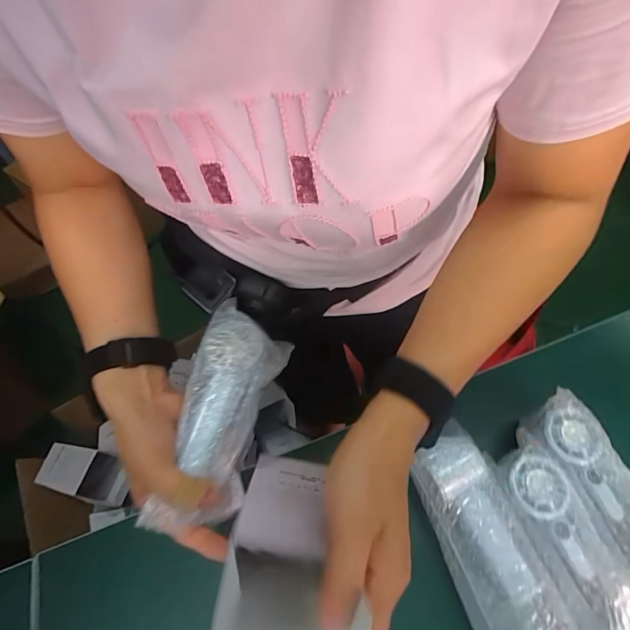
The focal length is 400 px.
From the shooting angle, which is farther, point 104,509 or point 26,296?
point 26,296

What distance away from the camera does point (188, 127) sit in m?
0.194

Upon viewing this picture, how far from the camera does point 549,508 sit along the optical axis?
38.4 cm

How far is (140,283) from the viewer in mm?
376

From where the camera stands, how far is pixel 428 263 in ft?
1.435

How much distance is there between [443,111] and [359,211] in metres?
0.061

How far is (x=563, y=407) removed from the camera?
41.9cm

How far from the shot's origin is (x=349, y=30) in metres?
0.159

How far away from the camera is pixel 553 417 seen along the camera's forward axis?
0.426m

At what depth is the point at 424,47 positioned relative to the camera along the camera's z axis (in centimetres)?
16.4

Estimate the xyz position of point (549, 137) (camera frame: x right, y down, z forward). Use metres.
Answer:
(0.137, -0.103, 0.233)

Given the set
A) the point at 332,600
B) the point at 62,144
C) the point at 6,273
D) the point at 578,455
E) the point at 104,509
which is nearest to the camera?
the point at 332,600

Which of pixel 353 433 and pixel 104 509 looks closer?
pixel 353 433

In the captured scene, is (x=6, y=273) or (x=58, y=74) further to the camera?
(x=6, y=273)

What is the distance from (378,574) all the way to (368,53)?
25.6 centimetres

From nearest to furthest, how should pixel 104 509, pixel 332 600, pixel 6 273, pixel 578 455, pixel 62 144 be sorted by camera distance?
pixel 332 600, pixel 62 144, pixel 578 455, pixel 104 509, pixel 6 273

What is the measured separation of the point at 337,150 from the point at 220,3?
7.5cm

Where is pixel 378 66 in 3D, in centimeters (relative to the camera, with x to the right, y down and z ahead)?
(2.6, -10.3, 16.5)

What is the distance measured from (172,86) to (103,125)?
2.05 inches

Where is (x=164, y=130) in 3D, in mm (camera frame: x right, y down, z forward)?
(-74, -91, 197)

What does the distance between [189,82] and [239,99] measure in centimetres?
2.3

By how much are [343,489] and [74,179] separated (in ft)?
1.120

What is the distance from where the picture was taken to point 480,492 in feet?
1.294
